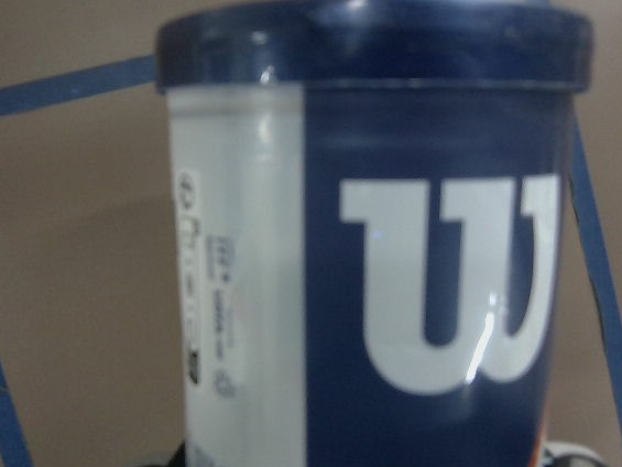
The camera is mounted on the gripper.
**Question:** What's the range from the camera to point [271, 332]?
**Answer:** 81 mm

**Question:** Point [167, 60] and point [533, 454]: distance?
**Answer:** 107 mm

**Question:** What's nearer the camera in this picture, point [167, 60] or point [533, 454]?
**Answer:** point [167, 60]

**Question:** How much distance separates the camera from point [442, 371]?
**Answer:** 84 mm

**Question:** Please tell me the depth of point [277, 49] as seen from the camera.
**Answer:** 73 mm

